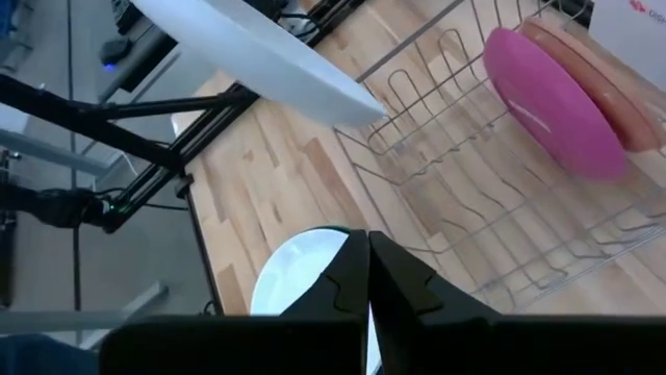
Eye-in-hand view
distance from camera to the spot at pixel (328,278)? 7.1 cm.
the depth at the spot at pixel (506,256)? 41.4 cm.
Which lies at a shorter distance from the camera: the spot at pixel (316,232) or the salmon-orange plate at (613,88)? The salmon-orange plate at (613,88).
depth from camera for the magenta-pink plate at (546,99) 28.4 cm.
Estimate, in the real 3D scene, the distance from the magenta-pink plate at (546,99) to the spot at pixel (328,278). 29.4 cm.
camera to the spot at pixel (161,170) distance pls 79.0 cm.
